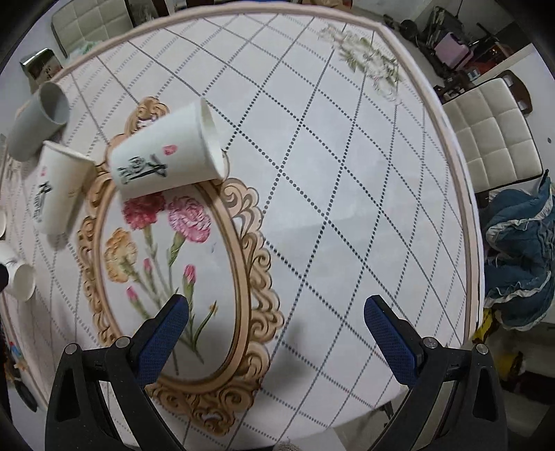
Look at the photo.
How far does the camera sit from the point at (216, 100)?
About 19.5 cm
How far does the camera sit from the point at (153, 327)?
About 7.7 cm
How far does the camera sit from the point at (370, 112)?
About 22.3 cm
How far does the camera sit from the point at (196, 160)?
About 13.4 cm
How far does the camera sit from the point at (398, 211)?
About 21.9 cm
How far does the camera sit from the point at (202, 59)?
About 19.5 cm
